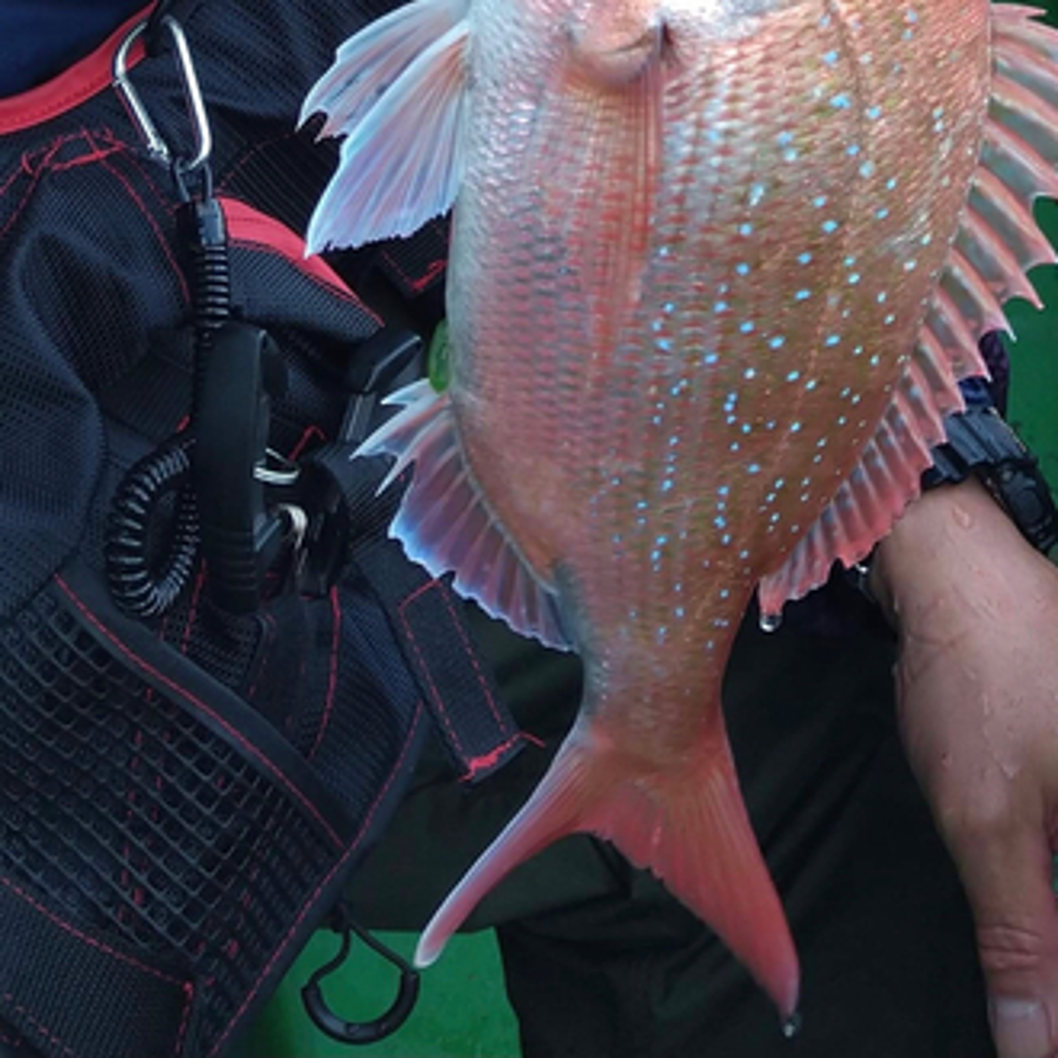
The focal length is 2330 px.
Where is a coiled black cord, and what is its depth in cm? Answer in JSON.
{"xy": [171, 463], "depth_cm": 66.6}
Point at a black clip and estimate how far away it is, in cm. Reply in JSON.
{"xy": [235, 463], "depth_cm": 64.7}
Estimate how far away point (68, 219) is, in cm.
66.8
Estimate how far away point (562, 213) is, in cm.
57.9
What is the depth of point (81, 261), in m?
0.663
